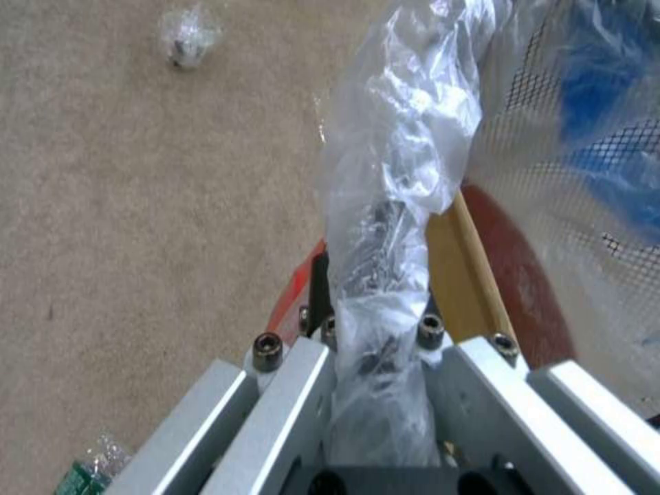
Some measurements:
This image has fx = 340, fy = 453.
> Order the spot at pixel (116, 222) and the spot at pixel (185, 42) by distance to the camera: which is closest?
spot at pixel (116, 222)
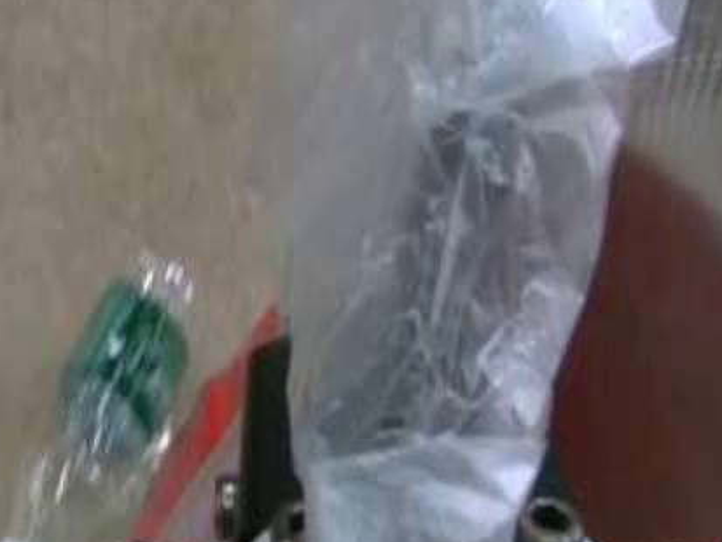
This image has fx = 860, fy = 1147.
> Order the spot at pixel (696, 513) and the spot at pixel (111, 198) by distance to the camera: which is closest?
spot at pixel (696, 513)
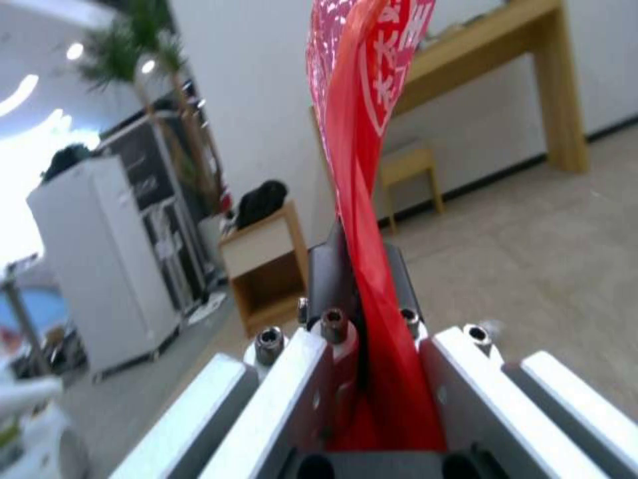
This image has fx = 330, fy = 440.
> Order the spot at pixel (226, 61) and the spot at pixel (156, 382) by distance to the camera: which is closest?
spot at pixel (156, 382)
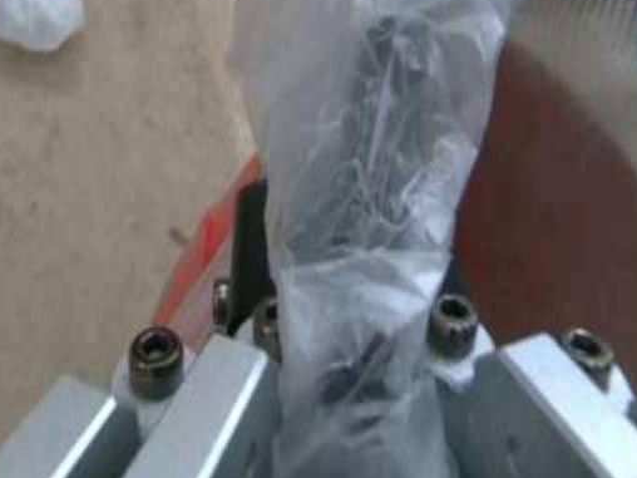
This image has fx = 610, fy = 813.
> Order the spot at pixel (625, 242) and the spot at pixel (82, 8) by distance to the camera: which is closest?
spot at pixel (625, 242)
